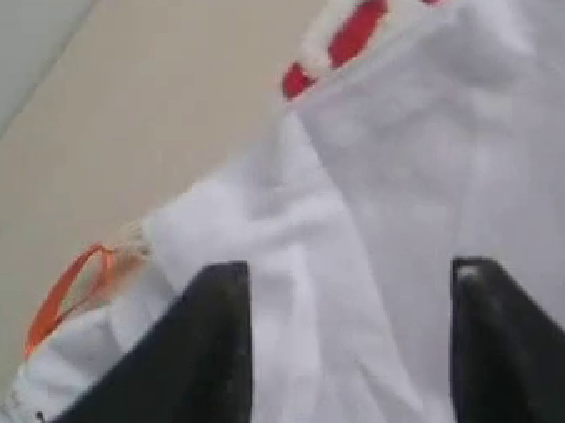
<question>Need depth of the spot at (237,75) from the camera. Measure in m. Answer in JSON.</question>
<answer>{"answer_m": 0.334}</answer>
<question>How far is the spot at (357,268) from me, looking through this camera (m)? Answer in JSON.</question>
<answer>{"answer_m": 0.283}</answer>
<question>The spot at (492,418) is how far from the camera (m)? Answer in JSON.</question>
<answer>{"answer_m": 0.098}</answer>
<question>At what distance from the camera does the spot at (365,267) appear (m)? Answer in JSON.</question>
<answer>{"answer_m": 0.282}</answer>
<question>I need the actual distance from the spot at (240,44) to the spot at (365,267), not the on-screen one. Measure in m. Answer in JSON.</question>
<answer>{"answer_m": 0.113}</answer>
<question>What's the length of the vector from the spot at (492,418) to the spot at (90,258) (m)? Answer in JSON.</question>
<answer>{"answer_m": 0.281}</answer>
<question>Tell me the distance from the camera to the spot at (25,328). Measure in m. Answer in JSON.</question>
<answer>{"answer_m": 0.372}</answer>
